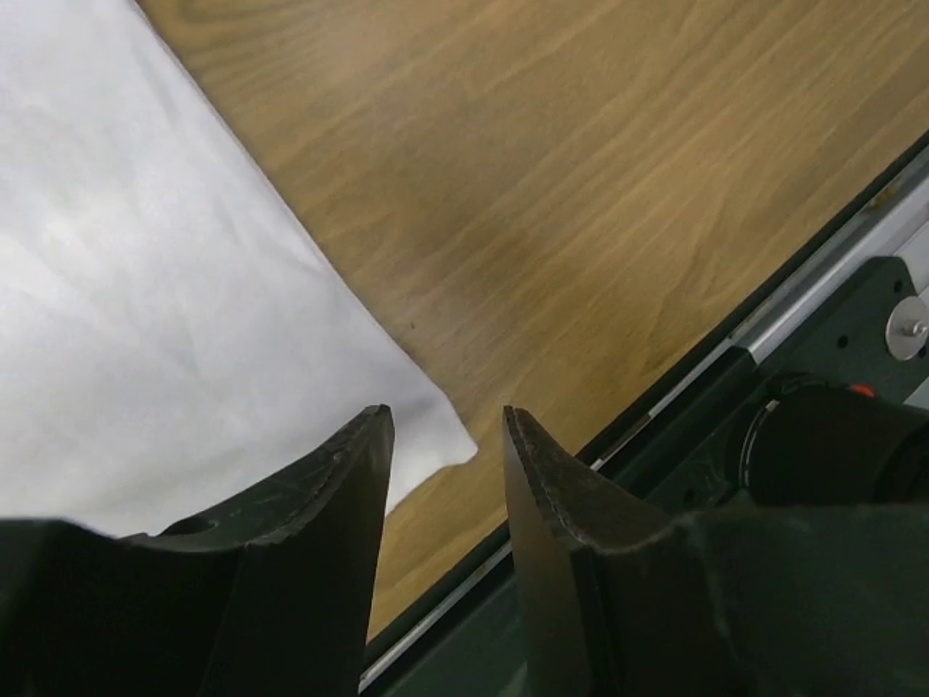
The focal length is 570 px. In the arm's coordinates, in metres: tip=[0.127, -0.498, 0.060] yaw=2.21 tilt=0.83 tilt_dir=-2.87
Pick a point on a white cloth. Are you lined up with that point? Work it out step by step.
White cloth: at (189, 347)
Spot straight below the gripper: (403, 389)
Offset right in the picture ≈ -0.065 m
Offset up in the picture ≈ 0.017 m
Picture right, in the arm's axes = (cos(yaw), sin(yaw)) = (cos(2.21), sin(2.21)) = (-0.597, 0.803)
Picture up, in the arm's axes = (-sin(yaw), cos(yaw)) = (-0.803, -0.597)
Move = offset right × picture right + offset up × picture up = -0.065 × (-0.597, 0.803) + 0.017 × (-0.803, -0.597) = (0.025, -0.062) m
New position = tip + move = (0.127, -0.498) + (0.025, -0.062) = (0.152, -0.560) m
Distance to move = √(0.025² + (-0.062)²) = 0.067 m
Lined up (within 0.02 m)? 0.067 ≥ 0.02, so no
